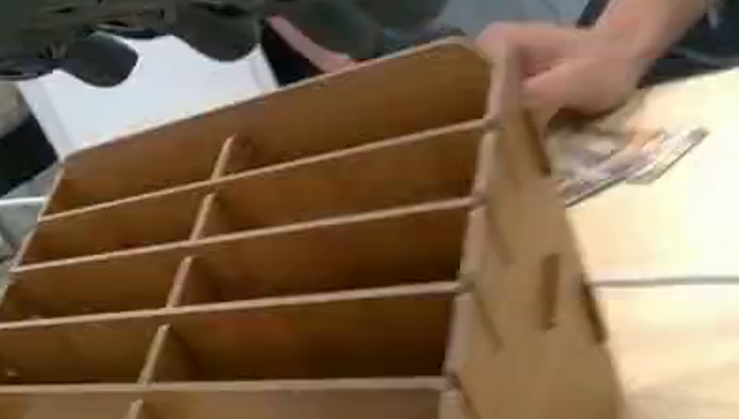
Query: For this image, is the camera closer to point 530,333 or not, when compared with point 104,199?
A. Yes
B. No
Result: A
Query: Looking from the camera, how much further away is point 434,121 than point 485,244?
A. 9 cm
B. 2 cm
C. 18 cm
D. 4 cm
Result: D
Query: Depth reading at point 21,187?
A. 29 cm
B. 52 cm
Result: B
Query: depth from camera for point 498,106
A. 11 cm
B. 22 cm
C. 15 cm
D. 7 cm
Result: B
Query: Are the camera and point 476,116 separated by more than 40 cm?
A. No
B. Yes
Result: A
